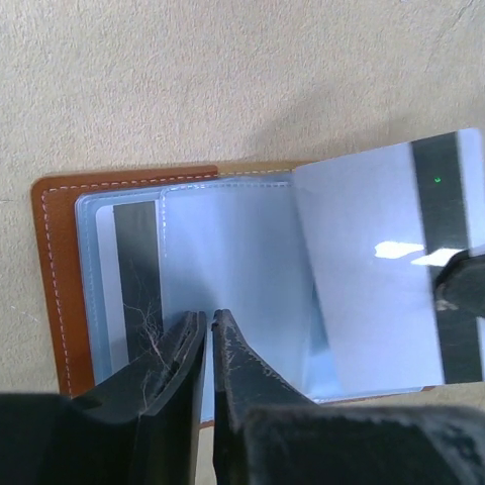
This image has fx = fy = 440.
* **range to the credit card at (371, 272) (cm):** 14
* **the credit card at (371, 272) side-to-side offset (cm):** right 5
